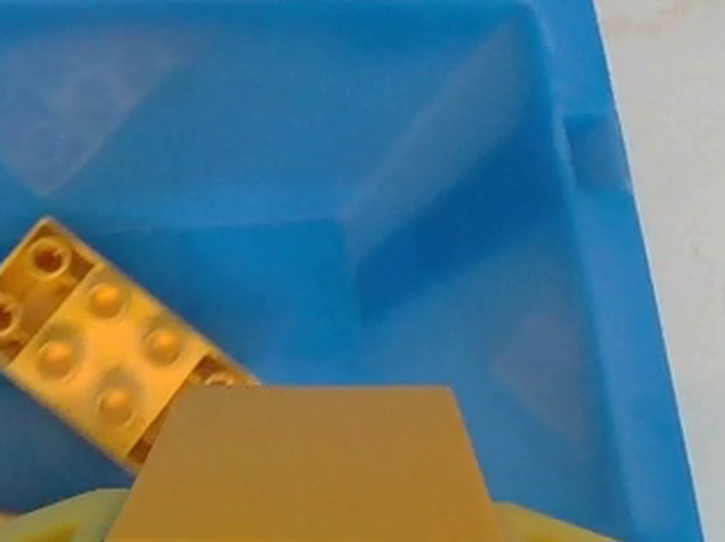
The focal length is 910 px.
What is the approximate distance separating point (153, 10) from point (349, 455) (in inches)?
2.87

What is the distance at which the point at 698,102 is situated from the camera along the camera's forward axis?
0.910ft

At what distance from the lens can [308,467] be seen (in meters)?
0.080

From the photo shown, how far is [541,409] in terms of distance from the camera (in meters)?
0.147

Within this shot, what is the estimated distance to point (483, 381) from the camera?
0.549 ft

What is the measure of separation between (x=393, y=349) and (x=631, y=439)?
0.288ft

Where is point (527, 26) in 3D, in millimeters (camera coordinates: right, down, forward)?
(25, -37, 138)

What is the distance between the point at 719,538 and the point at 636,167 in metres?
0.103

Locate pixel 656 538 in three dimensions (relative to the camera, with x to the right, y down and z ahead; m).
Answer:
(0.039, 0.035, 0.125)

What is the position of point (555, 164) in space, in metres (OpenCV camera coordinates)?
(0.028, -0.016, 0.136)

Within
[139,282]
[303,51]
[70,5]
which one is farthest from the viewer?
[139,282]

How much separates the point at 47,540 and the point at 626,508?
7.9cm

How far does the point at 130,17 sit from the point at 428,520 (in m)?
0.084

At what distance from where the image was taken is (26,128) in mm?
153

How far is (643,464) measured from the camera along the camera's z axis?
12.7 centimetres

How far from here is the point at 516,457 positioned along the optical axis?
157 millimetres

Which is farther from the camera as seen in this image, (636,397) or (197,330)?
(197,330)

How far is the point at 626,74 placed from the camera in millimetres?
273

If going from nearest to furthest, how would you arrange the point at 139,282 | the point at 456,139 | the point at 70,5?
the point at 70,5
the point at 456,139
the point at 139,282

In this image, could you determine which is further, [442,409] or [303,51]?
[303,51]

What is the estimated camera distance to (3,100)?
0.141 meters

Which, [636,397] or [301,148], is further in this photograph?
[301,148]

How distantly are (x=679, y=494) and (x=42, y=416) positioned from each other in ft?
0.461
